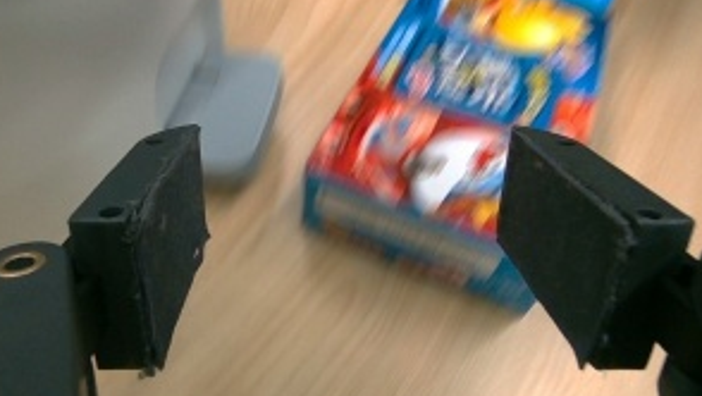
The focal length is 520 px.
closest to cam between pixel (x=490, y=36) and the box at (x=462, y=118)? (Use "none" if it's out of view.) box at (x=462, y=118)
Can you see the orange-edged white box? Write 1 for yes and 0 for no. 0
